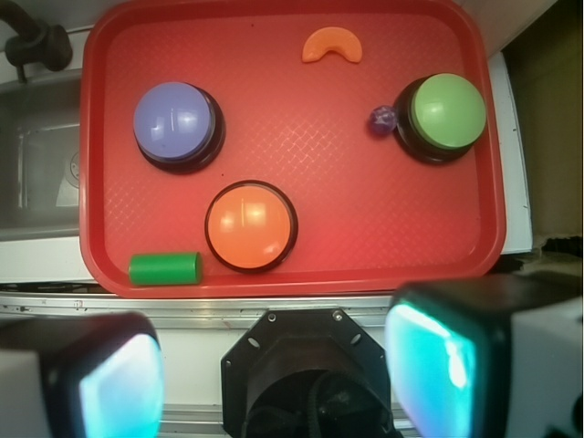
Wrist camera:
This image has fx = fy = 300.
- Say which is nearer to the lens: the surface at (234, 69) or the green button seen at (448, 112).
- the green button seen at (448, 112)
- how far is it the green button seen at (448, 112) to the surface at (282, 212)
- approximately 173 mm
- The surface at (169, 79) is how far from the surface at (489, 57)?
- approximately 333 mm
